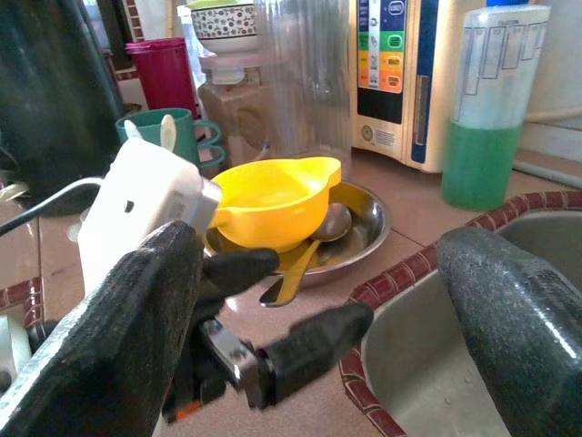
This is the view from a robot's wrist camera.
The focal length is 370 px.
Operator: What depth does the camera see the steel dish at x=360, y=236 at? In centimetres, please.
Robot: Along the camera's viewing axis, the steel dish at x=360, y=236 is 32.0 centimeters out.
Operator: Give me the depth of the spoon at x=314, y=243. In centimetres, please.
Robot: The spoon at x=314, y=243 is at a depth of 28.9 centimeters.
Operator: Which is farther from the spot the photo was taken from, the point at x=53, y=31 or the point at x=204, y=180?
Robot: Ranking the point at x=53, y=31 and the point at x=204, y=180 by depth, the farther comes out as the point at x=53, y=31.
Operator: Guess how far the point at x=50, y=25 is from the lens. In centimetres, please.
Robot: The point at x=50, y=25 is at a depth of 36.4 centimeters.
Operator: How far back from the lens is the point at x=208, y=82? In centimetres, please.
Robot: Looking through the camera, the point at x=208, y=82 is about 43.1 centimeters away.
